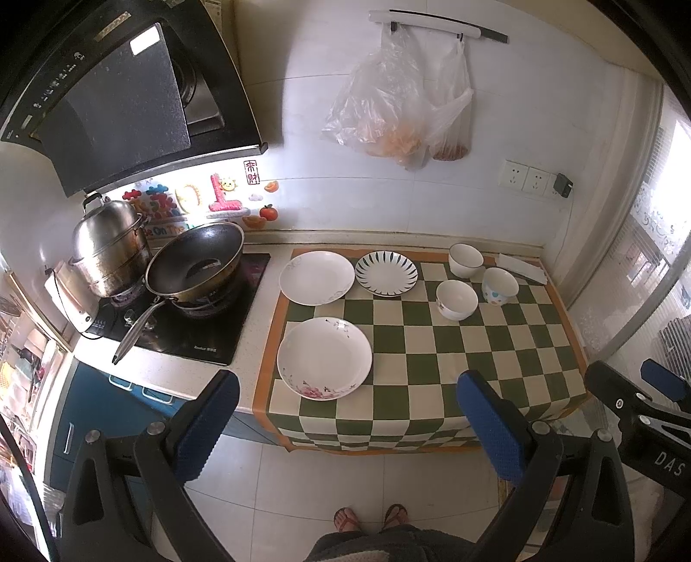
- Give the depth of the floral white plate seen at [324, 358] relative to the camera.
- 56.3 cm
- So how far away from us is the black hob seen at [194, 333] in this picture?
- 59.9 cm
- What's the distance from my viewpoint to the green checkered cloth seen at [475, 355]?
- 55.7 cm
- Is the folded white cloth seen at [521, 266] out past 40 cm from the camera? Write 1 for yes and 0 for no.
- 1
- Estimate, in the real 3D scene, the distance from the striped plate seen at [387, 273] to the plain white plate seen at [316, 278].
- 19.8 cm
